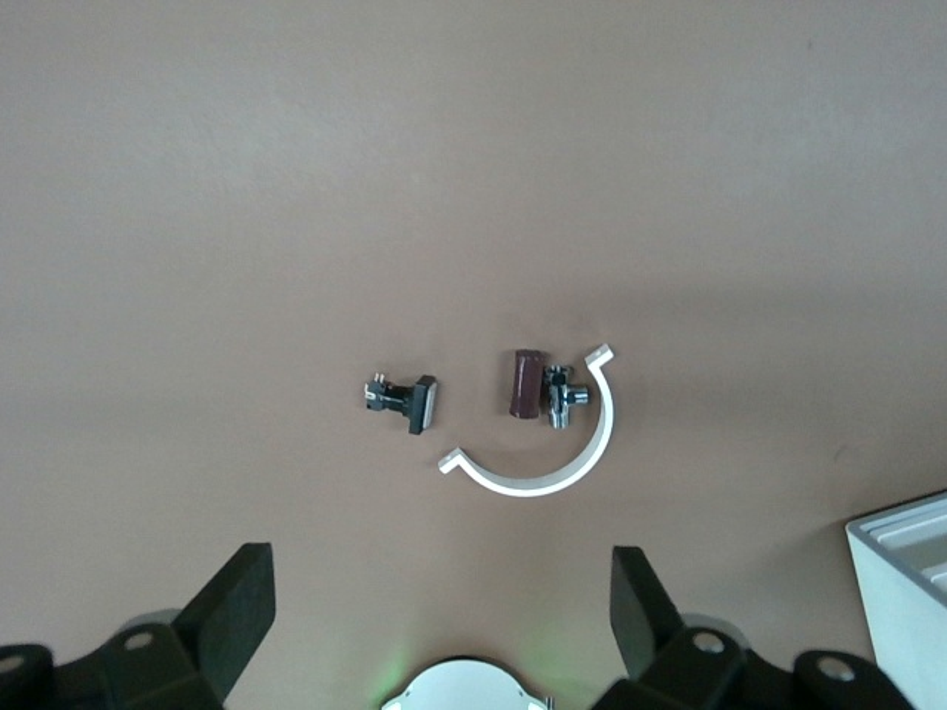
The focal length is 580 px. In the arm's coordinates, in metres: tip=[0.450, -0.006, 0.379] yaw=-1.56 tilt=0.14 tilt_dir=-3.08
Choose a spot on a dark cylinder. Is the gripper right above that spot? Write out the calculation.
Dark cylinder: at (527, 376)
Spot straight below the gripper: (464, 335)
Offset right in the picture ≈ 0.057 m
Offset up in the picture ≈ -0.035 m
Picture right, in the arm's axes = (cos(yaw), sin(yaw)) = (cos(-1.56), sin(-1.56)) = (0.011, -1.000)
Picture up, in the arm's axes = (-sin(yaw), cos(yaw)) = (1.000, 0.011)
Move = offset right * picture right + offset up * picture up = 0.057 * (0.011, -1.000) + (-0.035) * (1.000, 0.011) = (-0.034, -0.057) m
New position = tip + move = (0.450, -0.006) + (-0.034, -0.057) = (0.416, -0.063) m
Length of the move = sqrt((-0.034)^2 + (-0.057)^2) = 0.066 m
Lined up (within 0.02 m)? 0.066 >= 0.02, so no
